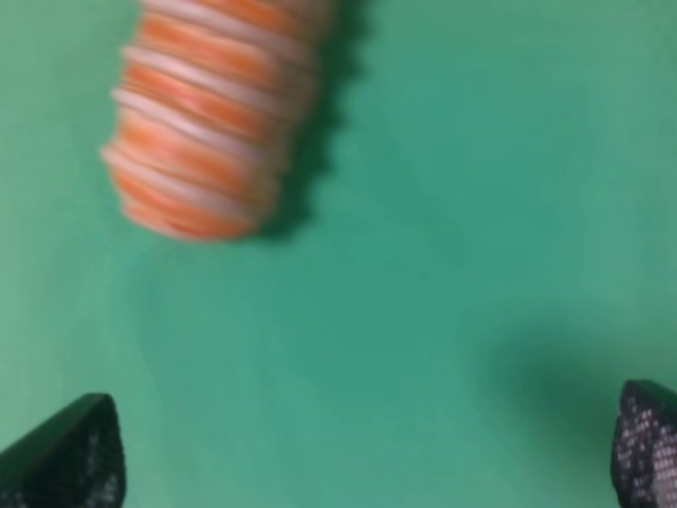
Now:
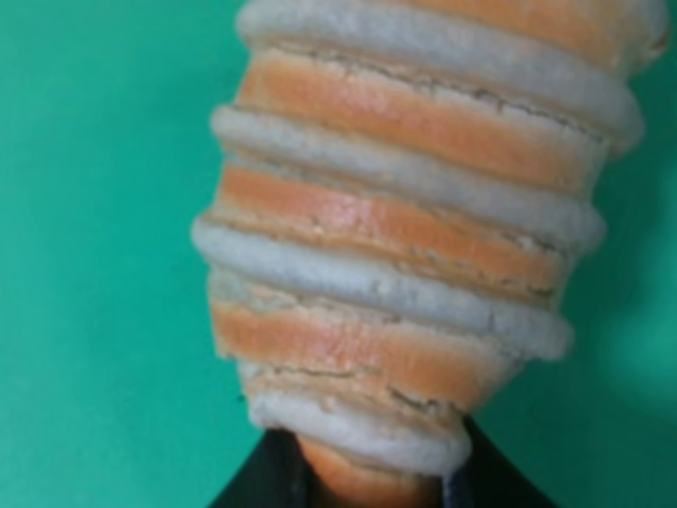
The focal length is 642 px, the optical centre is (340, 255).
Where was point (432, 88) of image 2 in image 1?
out of view
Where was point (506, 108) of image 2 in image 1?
out of view
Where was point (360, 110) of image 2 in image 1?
out of view
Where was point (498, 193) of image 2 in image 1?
out of view
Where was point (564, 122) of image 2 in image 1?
out of view
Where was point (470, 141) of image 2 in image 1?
out of view
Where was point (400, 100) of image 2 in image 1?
out of view
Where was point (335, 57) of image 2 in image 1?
out of view
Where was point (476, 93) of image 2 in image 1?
out of view
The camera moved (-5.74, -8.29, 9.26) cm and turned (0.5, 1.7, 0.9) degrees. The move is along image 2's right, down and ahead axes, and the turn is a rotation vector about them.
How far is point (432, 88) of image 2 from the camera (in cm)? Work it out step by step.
Same point in image 1: out of view, so can't triangulate
Estimated depth ≈ 8.3 cm
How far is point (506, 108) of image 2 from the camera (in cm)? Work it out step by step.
Same point in image 1: out of view, so can't triangulate
Estimated depth ≈ 8.5 cm
